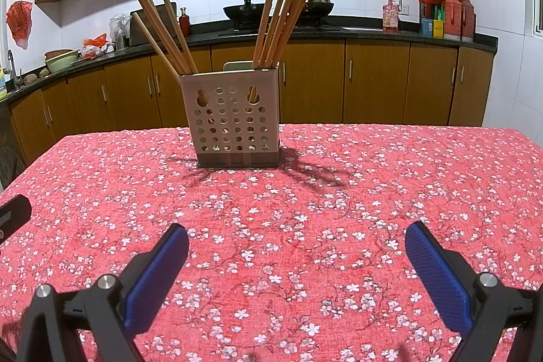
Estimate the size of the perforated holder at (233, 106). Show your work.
Real span: about 15.6 cm
Opposite edges: (228, 62), (231, 166)
Span in pixels = sqrt((231 - 228)^2 + (166 - 62)^2) = 104 px
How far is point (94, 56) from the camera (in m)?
1.539
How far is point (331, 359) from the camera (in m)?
0.148
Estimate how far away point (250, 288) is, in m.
0.206
